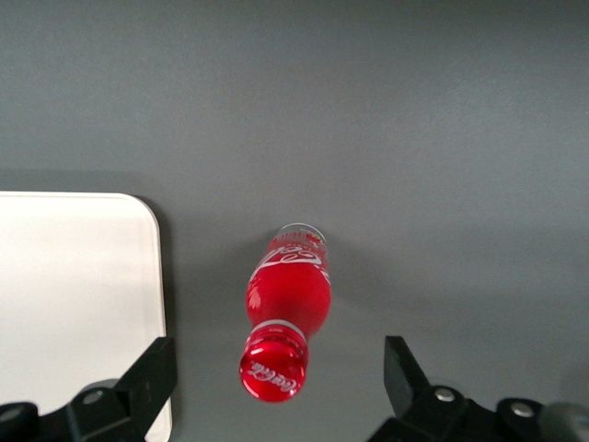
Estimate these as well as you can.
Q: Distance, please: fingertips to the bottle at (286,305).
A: The gap is 2.9 cm.
